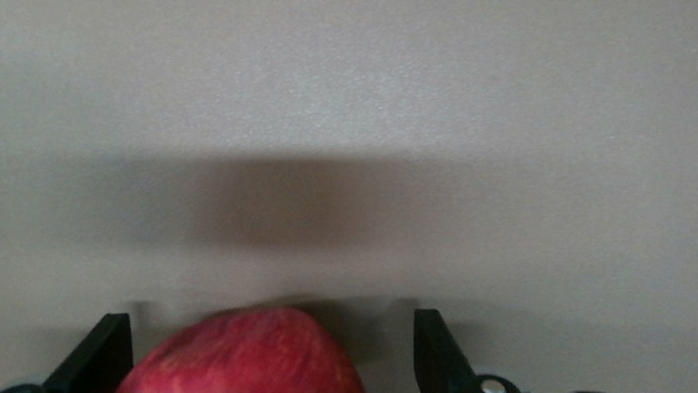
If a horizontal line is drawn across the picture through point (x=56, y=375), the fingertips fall above it.
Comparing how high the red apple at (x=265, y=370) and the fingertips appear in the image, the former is lower.
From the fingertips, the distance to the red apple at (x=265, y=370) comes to 0.052 meters.
